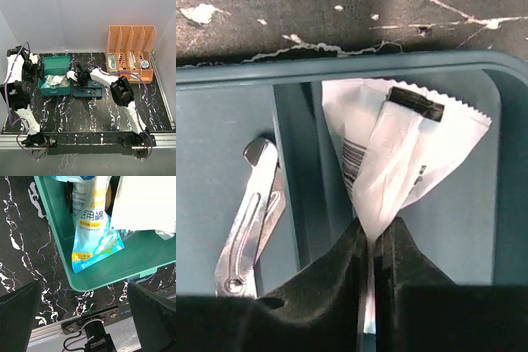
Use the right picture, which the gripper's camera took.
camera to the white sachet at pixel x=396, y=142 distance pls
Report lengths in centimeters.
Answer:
About 12.5 centimeters from the camera.
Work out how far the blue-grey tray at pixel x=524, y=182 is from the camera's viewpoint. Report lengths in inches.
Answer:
5.1 inches or so.
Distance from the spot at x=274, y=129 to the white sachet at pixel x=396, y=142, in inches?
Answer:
It's about 1.6 inches.
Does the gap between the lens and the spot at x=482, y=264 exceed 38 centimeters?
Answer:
no
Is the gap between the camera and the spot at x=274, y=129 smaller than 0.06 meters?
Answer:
no
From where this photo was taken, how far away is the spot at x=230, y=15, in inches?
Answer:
I'd say 5.0 inches.
